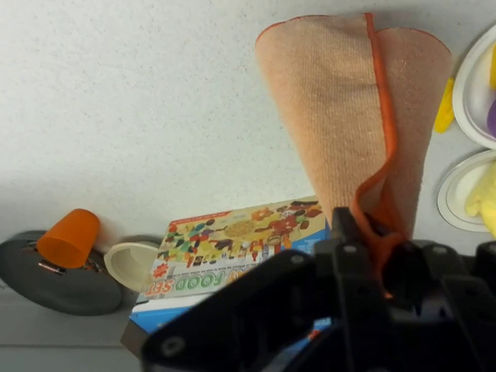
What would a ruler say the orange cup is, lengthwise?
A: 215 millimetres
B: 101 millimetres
B

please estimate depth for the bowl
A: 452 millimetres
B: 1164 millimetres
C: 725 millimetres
C

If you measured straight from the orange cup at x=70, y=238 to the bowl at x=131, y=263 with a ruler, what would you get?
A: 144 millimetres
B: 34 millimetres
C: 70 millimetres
A

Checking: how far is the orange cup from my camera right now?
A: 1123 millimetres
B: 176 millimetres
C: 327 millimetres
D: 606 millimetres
D

